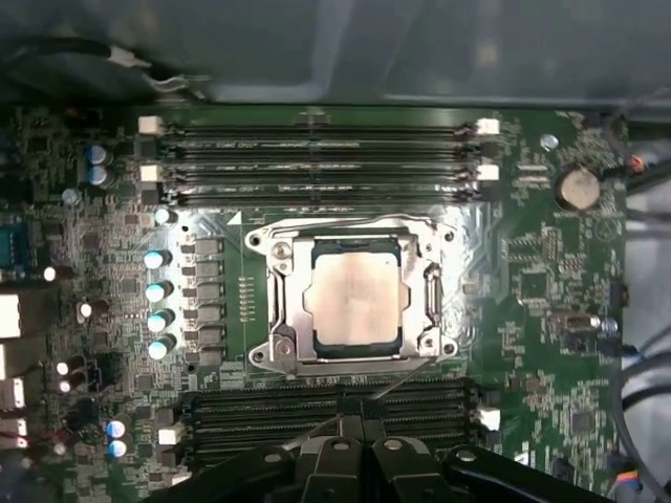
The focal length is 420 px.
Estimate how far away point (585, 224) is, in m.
0.215
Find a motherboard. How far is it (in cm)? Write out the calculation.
Position in the image: (222, 271)
Edges: (313, 107), (313, 427)
Apparent size = 427 − 107 = 320 px
Real size ≈ 15.4 cm
Depth = focal length × real size ÷ apparent size = 420 × 15.4 ÷ 320 = 20.2 cm
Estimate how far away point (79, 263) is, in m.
0.192
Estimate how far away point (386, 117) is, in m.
0.200
